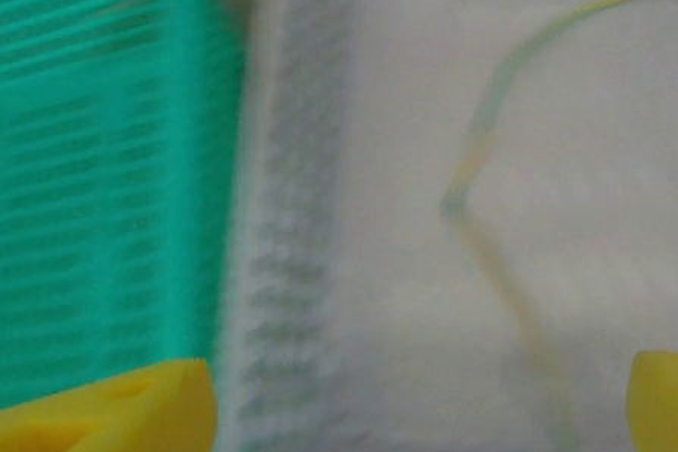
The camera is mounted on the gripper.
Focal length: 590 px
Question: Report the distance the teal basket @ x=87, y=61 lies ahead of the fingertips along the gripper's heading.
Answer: 31.4 cm

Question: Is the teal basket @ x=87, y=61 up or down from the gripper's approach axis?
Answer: down

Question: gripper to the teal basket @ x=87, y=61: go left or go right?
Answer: left

